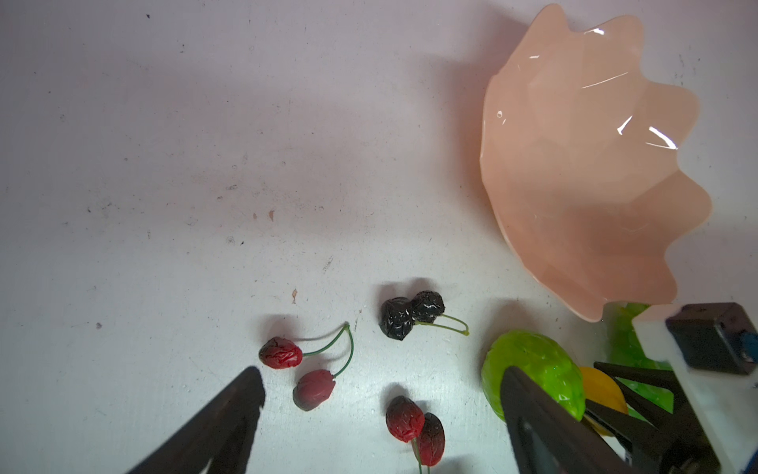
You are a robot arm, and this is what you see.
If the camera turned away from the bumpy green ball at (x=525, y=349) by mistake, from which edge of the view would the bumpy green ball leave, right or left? right
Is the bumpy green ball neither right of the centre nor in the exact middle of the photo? no
